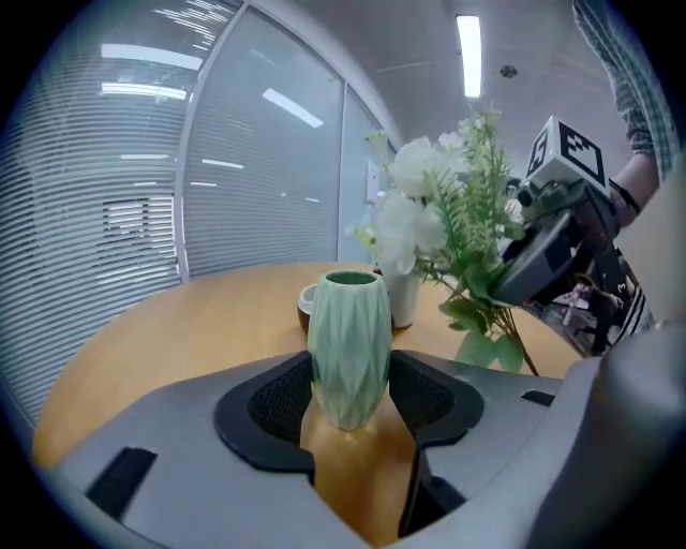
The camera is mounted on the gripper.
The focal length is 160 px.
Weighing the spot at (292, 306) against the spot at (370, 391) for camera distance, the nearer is the spot at (370, 391).
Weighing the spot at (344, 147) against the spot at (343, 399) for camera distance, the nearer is the spot at (343, 399).
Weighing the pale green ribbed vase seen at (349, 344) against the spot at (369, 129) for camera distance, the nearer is the pale green ribbed vase seen at (349, 344).
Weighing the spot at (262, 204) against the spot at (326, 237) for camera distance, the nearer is the spot at (262, 204).
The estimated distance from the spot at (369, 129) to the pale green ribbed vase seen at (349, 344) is 2.196 metres.
